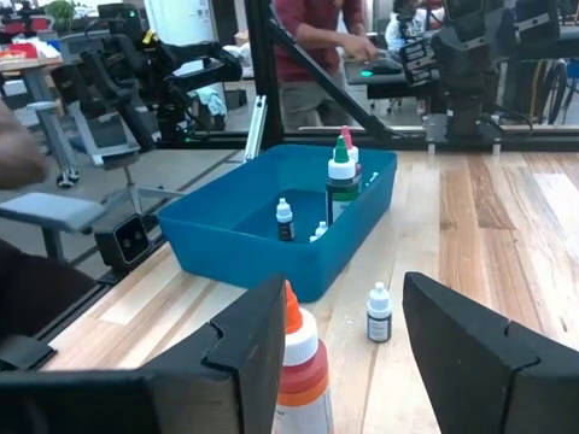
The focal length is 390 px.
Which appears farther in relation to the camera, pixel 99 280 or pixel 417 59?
pixel 417 59

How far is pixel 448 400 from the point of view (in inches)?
3.09

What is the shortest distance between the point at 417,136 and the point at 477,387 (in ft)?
2.213

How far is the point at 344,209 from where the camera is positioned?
0.404 meters

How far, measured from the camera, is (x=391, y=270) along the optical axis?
1.267ft

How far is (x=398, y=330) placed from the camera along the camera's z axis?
1.022 ft

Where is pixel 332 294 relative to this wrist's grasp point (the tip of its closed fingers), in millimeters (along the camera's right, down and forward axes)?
(25, 53, 255)

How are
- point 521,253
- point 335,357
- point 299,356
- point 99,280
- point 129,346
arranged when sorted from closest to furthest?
point 299,356
point 335,357
point 129,346
point 521,253
point 99,280

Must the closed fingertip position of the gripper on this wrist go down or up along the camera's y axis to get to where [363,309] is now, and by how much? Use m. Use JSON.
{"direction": "down", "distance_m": 0.062}

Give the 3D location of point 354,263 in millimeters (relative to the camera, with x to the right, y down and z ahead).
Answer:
(68, 48, 407)

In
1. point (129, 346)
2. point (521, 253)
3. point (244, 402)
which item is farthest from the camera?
point (521, 253)

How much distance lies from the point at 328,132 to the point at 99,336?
1.836 feet

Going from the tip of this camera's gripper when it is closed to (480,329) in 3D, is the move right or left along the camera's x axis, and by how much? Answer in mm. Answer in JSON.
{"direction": "right", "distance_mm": 20}

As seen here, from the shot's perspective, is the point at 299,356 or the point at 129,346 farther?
the point at 129,346

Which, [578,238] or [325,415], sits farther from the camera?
[578,238]

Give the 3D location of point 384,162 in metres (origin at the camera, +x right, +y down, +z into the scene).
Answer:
(0.118, -0.068, 0.484)

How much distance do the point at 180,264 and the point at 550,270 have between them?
0.366 meters

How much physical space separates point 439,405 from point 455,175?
21.92 inches

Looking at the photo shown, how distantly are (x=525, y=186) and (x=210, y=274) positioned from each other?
0.435 meters

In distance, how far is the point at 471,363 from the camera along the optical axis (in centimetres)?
6.9

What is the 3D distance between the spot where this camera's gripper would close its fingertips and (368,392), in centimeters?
18.9

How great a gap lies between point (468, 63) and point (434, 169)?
0.547ft

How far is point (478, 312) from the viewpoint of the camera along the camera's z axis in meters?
0.077

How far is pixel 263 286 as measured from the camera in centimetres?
9.7

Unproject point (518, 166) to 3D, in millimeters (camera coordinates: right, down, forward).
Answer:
(352, -77, 586)

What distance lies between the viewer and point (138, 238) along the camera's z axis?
0.443 meters

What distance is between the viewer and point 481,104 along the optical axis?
25.51 inches
